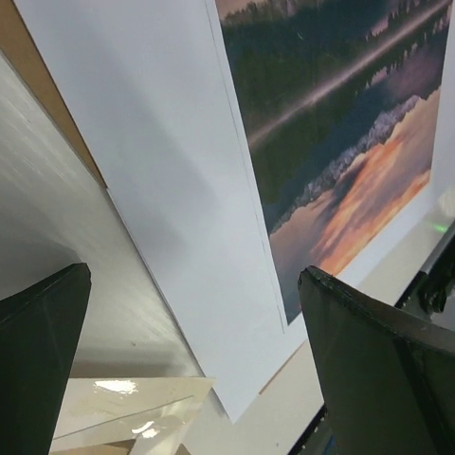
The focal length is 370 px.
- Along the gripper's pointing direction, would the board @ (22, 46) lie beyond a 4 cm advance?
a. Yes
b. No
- b
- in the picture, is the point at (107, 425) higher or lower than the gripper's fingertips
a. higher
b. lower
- b
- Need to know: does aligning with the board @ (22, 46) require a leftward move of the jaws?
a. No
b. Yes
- b
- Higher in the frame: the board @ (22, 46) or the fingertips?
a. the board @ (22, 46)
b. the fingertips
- a
